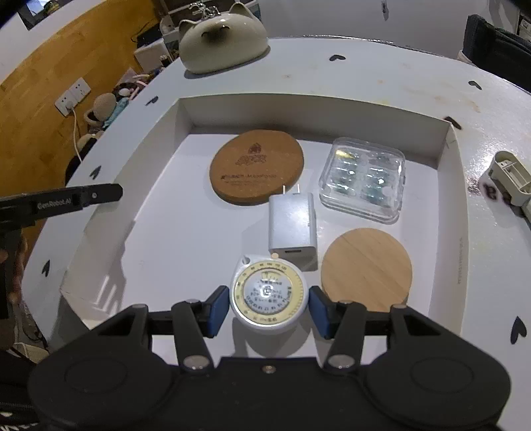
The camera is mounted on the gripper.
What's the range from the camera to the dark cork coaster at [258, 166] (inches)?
9.3 inches.
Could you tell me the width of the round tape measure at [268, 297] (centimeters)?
4.1 centimeters.
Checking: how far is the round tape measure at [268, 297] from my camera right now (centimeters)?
12.6 centimeters.
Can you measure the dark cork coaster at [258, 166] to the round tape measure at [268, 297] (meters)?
0.147 meters.
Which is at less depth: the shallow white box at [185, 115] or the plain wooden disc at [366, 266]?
The plain wooden disc.
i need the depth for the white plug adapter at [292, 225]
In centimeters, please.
18.2 centimeters.
